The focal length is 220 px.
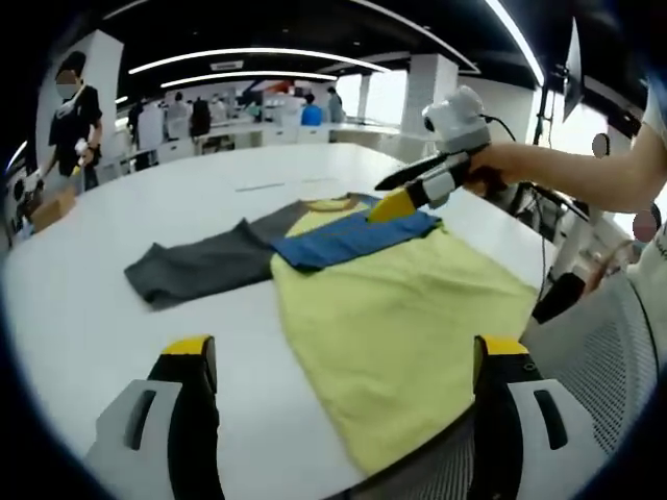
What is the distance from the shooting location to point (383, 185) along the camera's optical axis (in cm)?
28.4

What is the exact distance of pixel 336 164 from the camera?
2.509 ft

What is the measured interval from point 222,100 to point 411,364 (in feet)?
21.54

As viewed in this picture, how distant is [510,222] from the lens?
52.5 centimetres

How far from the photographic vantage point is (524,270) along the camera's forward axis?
324 mm

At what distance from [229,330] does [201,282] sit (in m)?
0.08

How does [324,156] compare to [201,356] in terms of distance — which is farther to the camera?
[324,156]

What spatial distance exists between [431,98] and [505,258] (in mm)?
4139

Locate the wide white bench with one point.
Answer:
(156, 208)

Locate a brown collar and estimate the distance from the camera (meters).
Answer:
(329, 205), 0.438 meters

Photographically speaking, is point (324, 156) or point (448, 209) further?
point (324, 156)

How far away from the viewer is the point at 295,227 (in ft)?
1.17

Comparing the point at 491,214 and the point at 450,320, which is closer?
the point at 450,320

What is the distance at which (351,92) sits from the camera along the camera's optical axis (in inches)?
204.16

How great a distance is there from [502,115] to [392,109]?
104.72 inches

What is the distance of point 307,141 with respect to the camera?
228.2cm

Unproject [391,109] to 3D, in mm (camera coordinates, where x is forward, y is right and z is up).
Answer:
(4569, 1188, 3362)

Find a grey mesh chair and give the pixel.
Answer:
[615, 354]

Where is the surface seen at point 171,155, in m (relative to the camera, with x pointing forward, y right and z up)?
(1.568, -1.700, 0.913)

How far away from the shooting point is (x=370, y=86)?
483.8 cm
